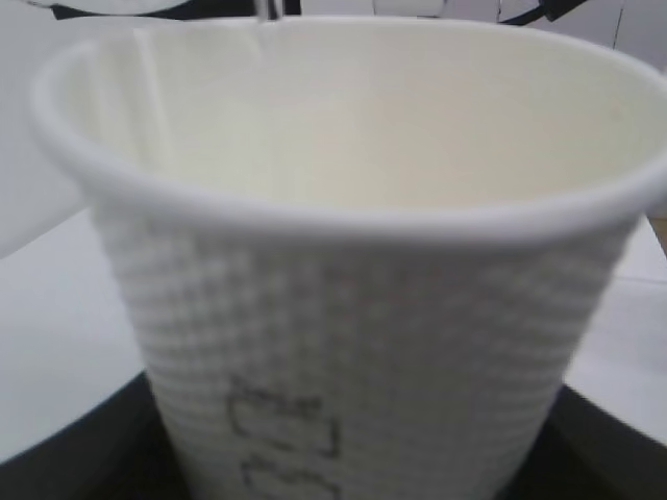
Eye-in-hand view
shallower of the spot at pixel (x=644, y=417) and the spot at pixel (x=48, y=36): the spot at pixel (x=644, y=417)
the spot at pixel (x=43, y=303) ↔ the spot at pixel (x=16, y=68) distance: 8.6 inches
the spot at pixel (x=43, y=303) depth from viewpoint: 16.8 inches
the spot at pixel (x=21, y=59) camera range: 18.7 inches
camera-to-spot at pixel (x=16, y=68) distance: 18.5 inches
